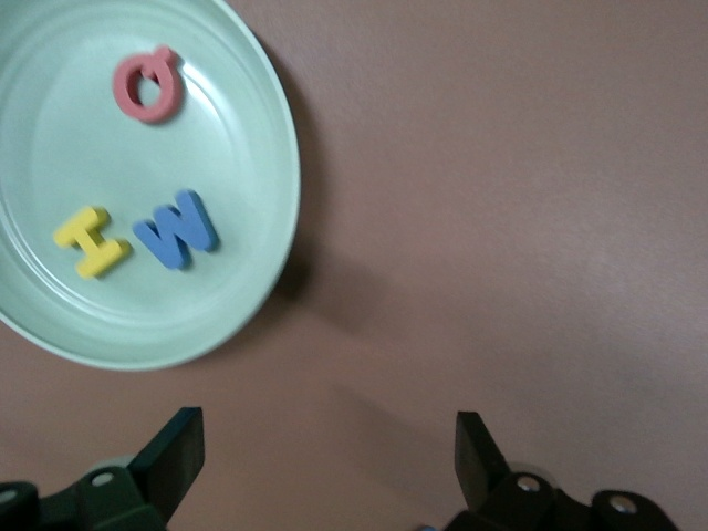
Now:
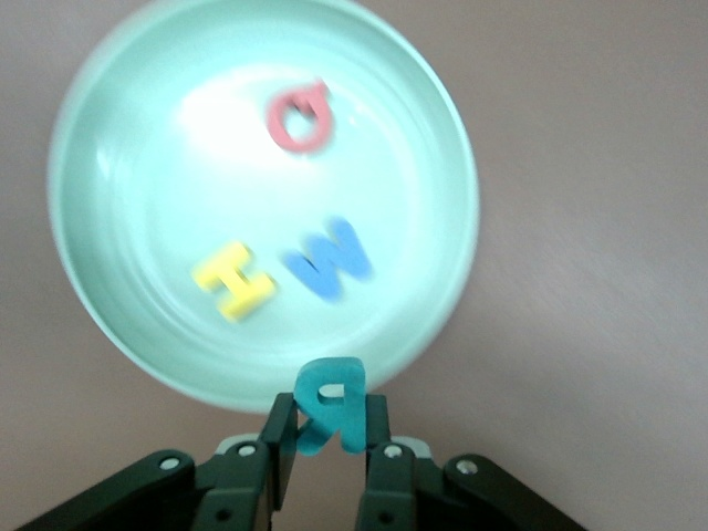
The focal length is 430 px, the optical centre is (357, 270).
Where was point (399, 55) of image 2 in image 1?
[224, 21]
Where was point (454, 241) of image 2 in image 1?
[282, 219]
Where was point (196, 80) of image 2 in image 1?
[47, 41]
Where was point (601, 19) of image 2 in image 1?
out of view
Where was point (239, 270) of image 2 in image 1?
[92, 233]
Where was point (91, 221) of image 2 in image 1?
out of view
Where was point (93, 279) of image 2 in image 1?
out of view
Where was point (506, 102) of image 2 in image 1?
[362, 72]
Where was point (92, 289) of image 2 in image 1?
out of view
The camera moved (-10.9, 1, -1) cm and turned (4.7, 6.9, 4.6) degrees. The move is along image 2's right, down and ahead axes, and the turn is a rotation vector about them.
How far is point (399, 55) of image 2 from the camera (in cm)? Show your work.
Same point in image 1: (224, 21)
Lens distortion: small
With the camera's turn undone = (224, 21) rotated by (-4.7, -6.9, -4.6) degrees = (153, 69)
Shift in x = 153 − 399 = -246 px
Pixels from centre = 153 − 357 = -204 px
Depth = (focal length × move right − pixels from centre × move ahead) ÷ shift = (430 × (-10.9) − (-204) × (-1)) ÷ (-246) = (-4687 − 204) ÷ (-246) = -4891 ÷ (-246) = 19.9 cm
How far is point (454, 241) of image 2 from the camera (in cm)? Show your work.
Same point in image 1: (282, 219)
Lens distortion: small
With the camera's turn undone = (282, 219) rotated by (-4.7, -6.9, -4.6) degrees = (225, 262)
Shift in x = 225 − 454 = -229 px
Pixels from centre = 225 − 357 = -132 px
Depth = (focal length × move right − pixels from centre × move ahead) ÷ shift = (430 × (-10.9) − (-132) × (-1)) ÷ (-229) = (-4687 − 132) ÷ (-229) = -4819 ÷ (-229) = 21.0 cm
